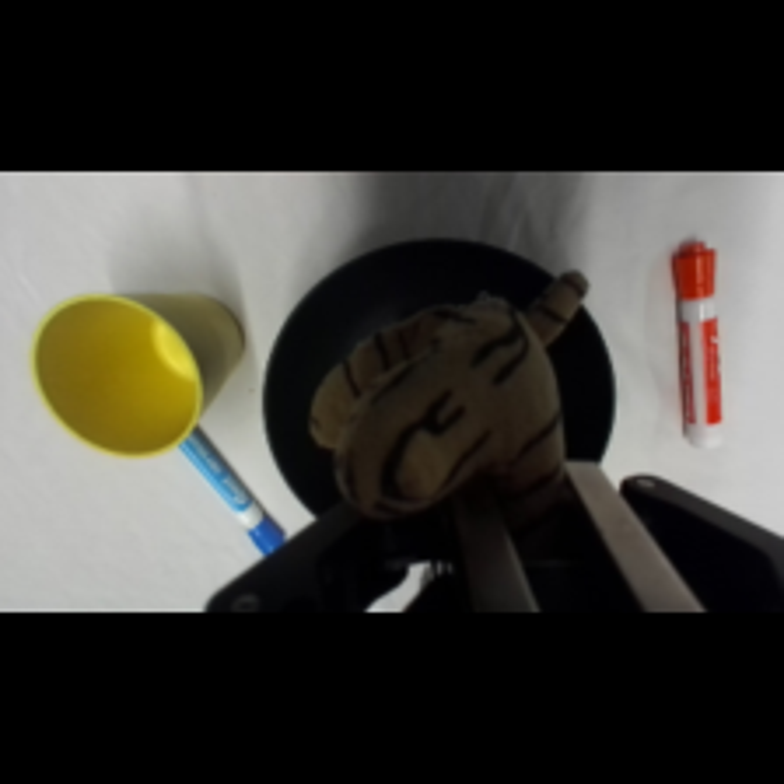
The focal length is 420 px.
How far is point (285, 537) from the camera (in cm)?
31.2
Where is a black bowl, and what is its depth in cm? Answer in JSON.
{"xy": [306, 369], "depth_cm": 23.3}
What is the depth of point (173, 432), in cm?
21.8
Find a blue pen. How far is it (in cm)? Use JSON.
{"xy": [229, 488], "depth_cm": 28.7}
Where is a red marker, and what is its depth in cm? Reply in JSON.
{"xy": [698, 341], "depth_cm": 24.3}
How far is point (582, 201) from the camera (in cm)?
23.4
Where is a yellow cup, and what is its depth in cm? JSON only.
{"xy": [113, 372], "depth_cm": 23.6}
